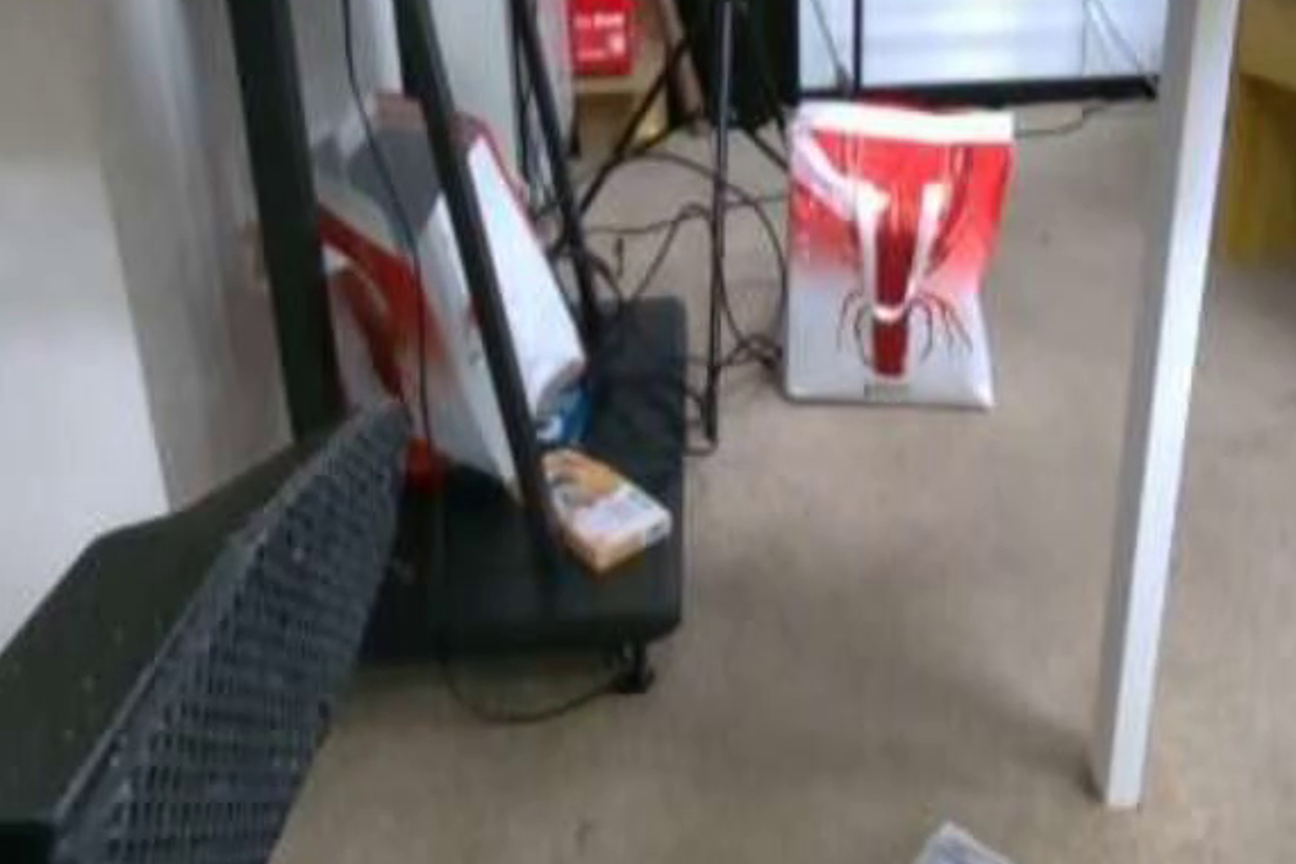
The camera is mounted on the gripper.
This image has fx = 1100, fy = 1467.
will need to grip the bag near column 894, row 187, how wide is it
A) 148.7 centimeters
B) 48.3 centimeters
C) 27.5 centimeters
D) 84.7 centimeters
C) 27.5 centimeters
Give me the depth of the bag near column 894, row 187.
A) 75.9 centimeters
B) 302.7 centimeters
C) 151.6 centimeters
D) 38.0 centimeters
C) 151.6 centimeters
